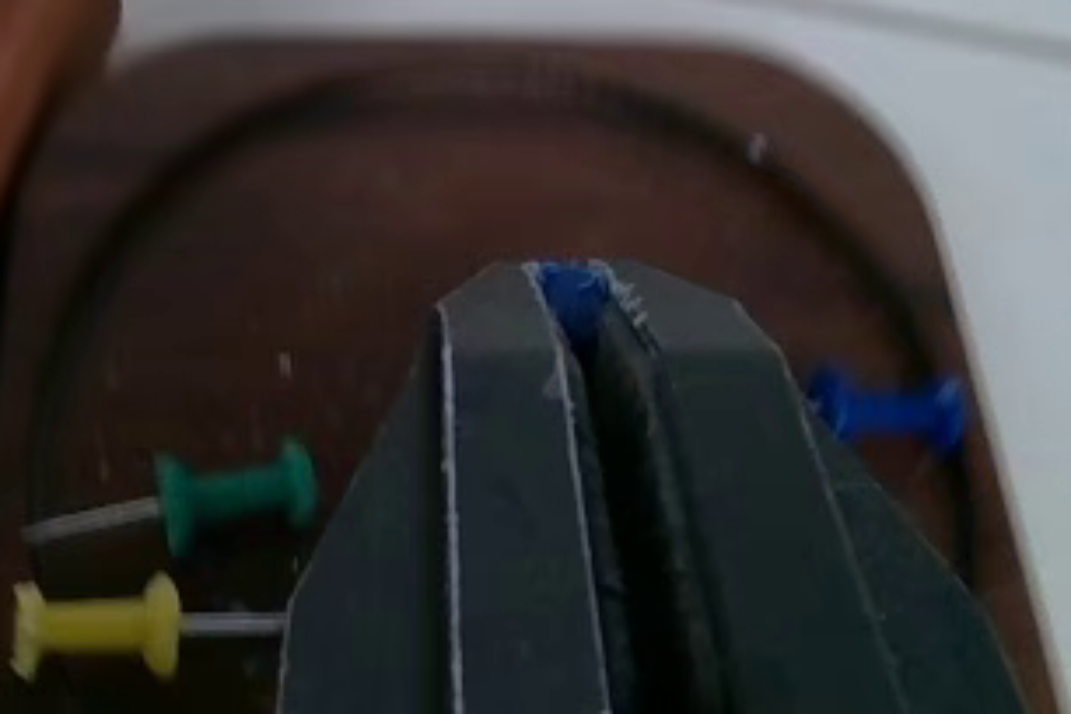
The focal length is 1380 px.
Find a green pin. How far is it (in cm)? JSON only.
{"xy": [229, 491], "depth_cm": 11.8}
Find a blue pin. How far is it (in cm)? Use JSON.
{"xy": [890, 404], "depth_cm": 12.5}
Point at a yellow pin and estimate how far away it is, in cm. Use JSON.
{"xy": [92, 621], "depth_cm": 11.0}
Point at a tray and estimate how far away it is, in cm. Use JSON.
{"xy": [288, 187], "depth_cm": 13.5}
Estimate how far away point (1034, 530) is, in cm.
12.7
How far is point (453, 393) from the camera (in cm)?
7.3
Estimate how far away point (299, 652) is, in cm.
6.1
